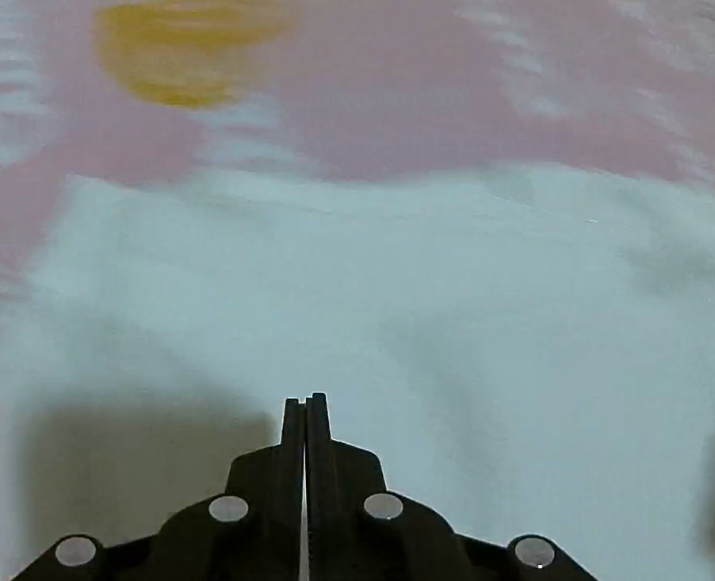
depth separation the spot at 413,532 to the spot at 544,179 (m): 0.205
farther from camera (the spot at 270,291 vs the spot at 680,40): spot at 680,40
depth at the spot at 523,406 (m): 0.229
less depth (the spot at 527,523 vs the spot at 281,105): spot at 527,523
